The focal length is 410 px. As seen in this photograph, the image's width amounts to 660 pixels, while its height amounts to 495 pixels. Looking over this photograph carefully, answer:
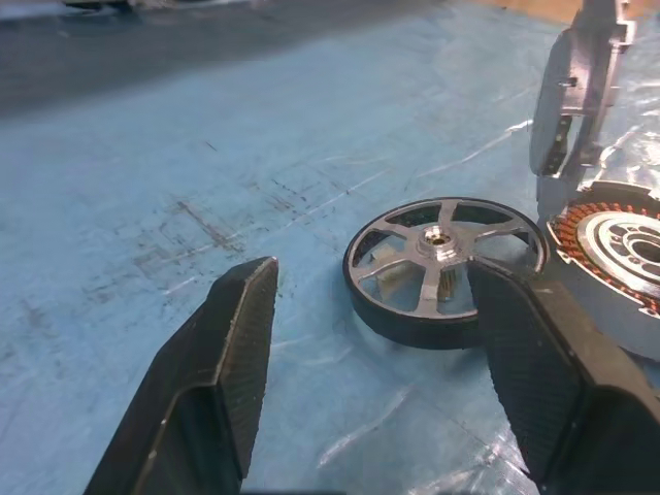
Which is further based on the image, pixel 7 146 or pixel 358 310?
pixel 7 146

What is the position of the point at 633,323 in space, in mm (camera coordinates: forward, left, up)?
(155, -116, -29)

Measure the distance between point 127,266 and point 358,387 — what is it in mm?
122

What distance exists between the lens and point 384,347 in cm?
16.7

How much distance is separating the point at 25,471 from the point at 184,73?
1.140ft

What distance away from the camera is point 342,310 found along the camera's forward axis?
7.05 inches

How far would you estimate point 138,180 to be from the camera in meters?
0.24

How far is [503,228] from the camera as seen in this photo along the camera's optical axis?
0.597 feet

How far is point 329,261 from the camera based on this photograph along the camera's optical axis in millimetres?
201

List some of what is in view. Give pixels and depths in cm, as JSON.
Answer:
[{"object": "spoked rotor", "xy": [446, 269], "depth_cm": 16.9}]

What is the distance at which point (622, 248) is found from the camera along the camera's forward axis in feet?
0.58

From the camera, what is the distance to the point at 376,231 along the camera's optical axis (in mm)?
197

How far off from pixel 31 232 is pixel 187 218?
8.0 cm

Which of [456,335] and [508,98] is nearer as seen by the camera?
[456,335]

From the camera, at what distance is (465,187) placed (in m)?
0.26

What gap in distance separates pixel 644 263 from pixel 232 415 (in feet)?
0.60

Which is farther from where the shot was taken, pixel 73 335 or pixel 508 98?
pixel 508 98

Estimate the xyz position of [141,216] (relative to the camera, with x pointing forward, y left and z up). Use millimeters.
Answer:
(220, 103, 17)
